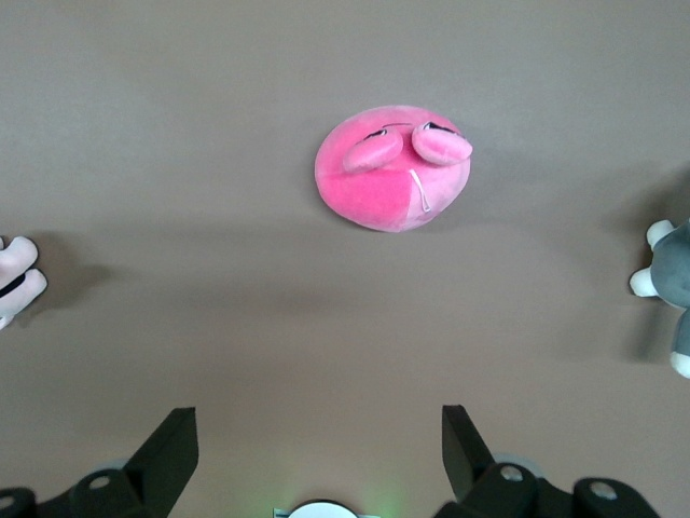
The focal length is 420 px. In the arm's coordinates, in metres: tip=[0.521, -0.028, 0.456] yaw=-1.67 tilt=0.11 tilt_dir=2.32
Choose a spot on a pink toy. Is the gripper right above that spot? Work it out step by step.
Pink toy: at (394, 162)
Going straight down, the gripper lands at: (359, 241)
Offset right in the image ≈ 0.042 m
Offset up in the image ≈ 0.106 m
Image right, in the arm's axes = (cos(yaw), sin(yaw)) = (cos(-1.67), sin(-1.67)) = (-0.099, -0.995)
Image up, in the arm's axes = (-sin(yaw), cos(yaw)) = (0.995, -0.099)
Move = offset right · image right + offset up · image up = 0.042 · (-0.099, -0.995) + 0.106 · (0.995, -0.099) = (0.101, -0.052) m
Target = tip + move = (0.521, -0.028) + (0.101, -0.052) = (0.622, -0.080) m
Length of the move = √(0.101² + (-0.052)²) = 0.114 m
Lined up (within 0.02 m)? 0.114 ≥ 0.02, so no
